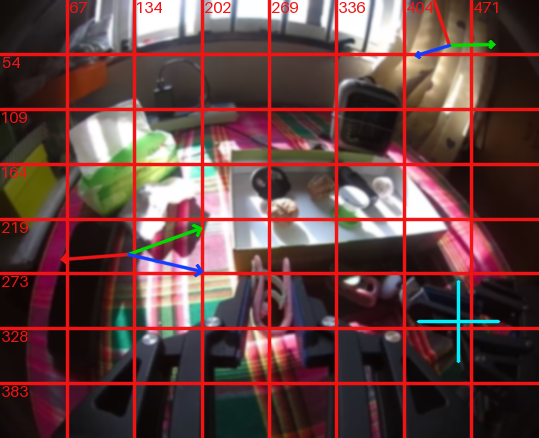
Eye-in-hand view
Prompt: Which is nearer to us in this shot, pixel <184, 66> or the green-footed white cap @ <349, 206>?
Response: green-footed white cap @ <349, 206>

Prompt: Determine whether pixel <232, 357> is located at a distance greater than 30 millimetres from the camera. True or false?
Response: true

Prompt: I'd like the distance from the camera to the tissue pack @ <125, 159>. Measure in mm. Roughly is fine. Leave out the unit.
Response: 210

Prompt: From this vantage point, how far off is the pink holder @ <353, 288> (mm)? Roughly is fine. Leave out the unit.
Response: 147

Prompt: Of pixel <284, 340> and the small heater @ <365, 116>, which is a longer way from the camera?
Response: small heater @ <365, 116>

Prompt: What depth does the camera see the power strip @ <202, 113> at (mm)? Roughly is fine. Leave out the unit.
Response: 364

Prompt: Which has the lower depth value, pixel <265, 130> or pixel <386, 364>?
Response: pixel <386, 364>

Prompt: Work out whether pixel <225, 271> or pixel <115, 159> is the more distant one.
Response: pixel <115, 159>

